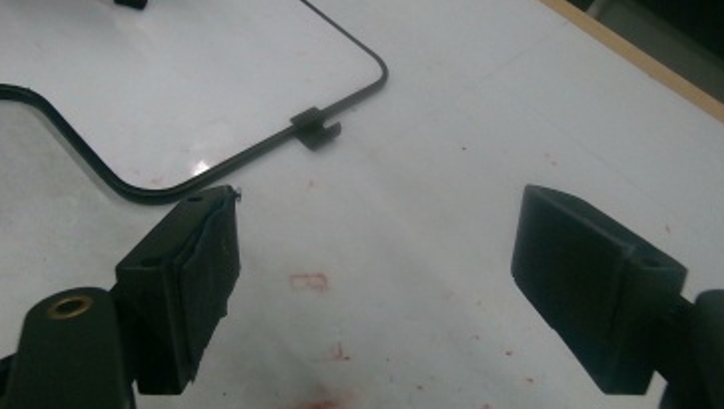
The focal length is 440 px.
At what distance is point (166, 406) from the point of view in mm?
123

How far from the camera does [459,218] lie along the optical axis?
0.203 metres

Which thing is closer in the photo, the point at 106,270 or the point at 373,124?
the point at 106,270

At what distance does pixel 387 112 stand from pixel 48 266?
16.5 cm

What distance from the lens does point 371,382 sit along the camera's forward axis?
14.6 cm

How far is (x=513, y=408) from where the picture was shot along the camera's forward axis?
0.513 feet

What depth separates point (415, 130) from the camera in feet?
0.754

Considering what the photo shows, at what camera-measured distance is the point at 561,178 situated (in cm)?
24.4

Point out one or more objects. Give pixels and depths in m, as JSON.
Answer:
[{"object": "small black clip", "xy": [320, 128], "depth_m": 0.202}]

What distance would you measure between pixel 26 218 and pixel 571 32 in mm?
392

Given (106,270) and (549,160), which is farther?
(549,160)

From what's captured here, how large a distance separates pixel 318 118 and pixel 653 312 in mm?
160

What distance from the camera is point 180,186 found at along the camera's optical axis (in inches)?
6.38

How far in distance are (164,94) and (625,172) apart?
0.260m

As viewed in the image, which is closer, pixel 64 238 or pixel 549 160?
pixel 64 238

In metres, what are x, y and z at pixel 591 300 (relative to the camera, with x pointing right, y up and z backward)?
(0.041, -0.017, -0.080)

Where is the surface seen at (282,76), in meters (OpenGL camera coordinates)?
(-0.041, 0.065, -0.217)

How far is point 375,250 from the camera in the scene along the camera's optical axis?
0.582 feet
